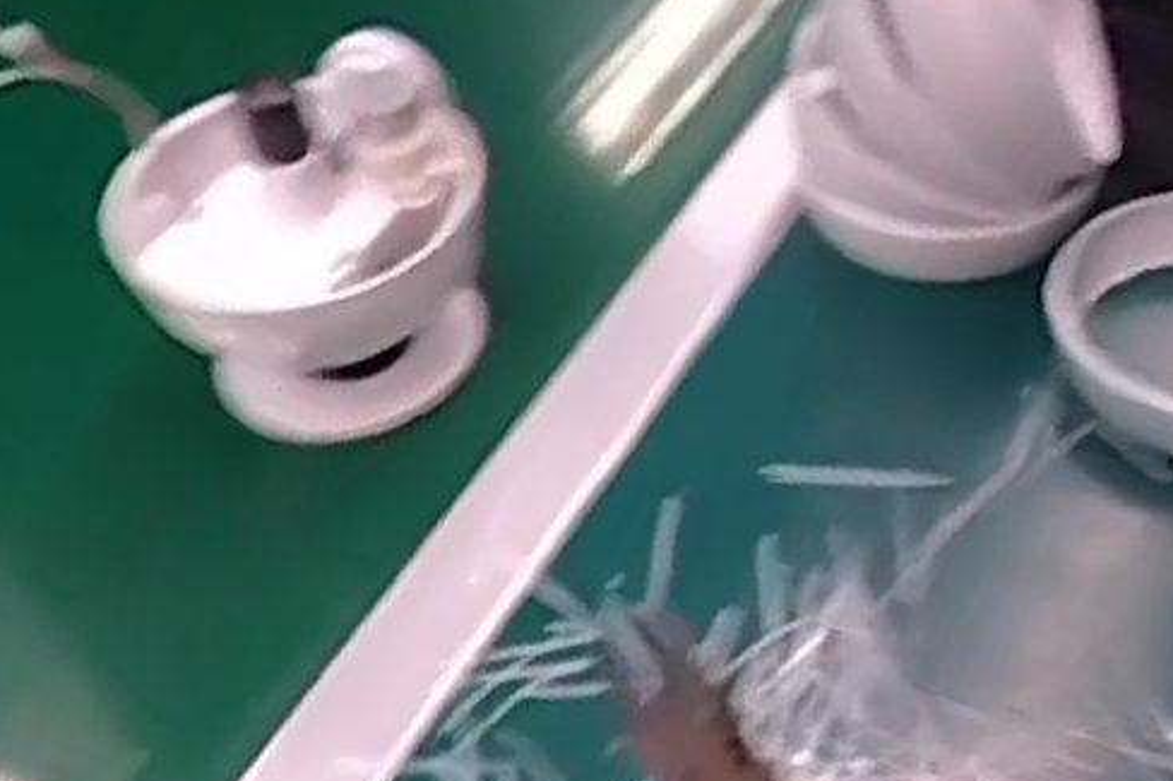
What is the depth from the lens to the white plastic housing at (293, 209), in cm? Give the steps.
Edges: (141, 306), (482, 135)
True size across the view ≈ 13.0 cm
Size in the image = √((482 − 141)² + (306 − 135)²) = 381 px
Focal length ≈ 1570 px
Distance from the camera = focal length × true size ÷ size in the image = 1570 × 13.0 ÷ 381 = 53.6 cm
